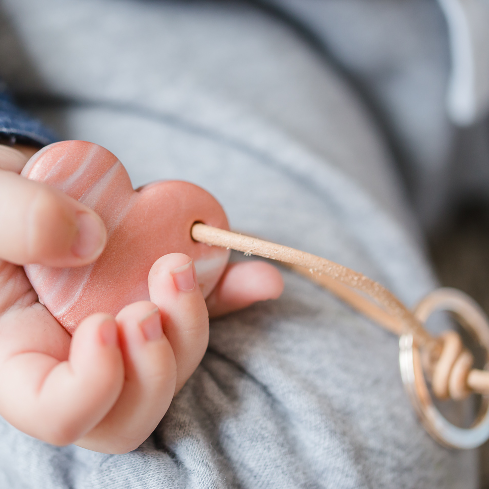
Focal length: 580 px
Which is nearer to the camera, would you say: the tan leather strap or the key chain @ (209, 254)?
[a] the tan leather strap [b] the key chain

b

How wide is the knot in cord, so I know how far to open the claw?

9 millimetres.

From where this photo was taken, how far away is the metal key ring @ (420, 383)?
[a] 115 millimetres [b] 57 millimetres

a

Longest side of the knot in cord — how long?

13 millimetres.

